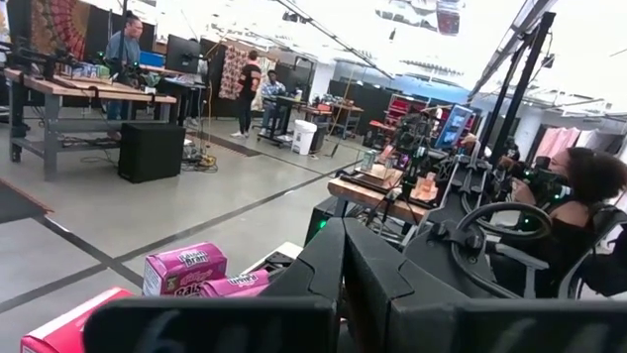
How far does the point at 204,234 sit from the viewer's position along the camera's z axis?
260.7cm

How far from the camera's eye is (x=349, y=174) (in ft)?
6.72

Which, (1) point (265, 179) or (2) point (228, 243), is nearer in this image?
(2) point (228, 243)

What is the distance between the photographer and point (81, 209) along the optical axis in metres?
2.52

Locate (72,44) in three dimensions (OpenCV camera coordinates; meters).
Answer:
(-2.558, -1.405, 3.401)

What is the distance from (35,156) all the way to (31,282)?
2.15 m

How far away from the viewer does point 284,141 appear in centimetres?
590.6

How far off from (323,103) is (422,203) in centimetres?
415.2

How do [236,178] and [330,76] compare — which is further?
[330,76]

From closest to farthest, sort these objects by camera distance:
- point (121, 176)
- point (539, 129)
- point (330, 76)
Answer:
point (121, 176) → point (539, 129) → point (330, 76)

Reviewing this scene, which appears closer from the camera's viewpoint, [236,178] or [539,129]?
[236,178]

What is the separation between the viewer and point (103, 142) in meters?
3.40

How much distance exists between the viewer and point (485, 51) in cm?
457.8

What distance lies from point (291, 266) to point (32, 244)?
264.3 centimetres

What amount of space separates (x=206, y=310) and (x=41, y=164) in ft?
13.28

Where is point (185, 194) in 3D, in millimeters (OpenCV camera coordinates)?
(-1284, 185, 3227)

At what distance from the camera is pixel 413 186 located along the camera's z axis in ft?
6.26

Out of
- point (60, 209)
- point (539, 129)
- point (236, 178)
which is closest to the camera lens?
point (60, 209)

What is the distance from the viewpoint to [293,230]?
300.1 centimetres

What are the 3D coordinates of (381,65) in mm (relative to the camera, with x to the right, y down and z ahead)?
(1100, -1778, 5163)

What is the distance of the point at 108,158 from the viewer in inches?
144.61

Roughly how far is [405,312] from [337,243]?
0.105 ft

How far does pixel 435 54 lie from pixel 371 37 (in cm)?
102.8
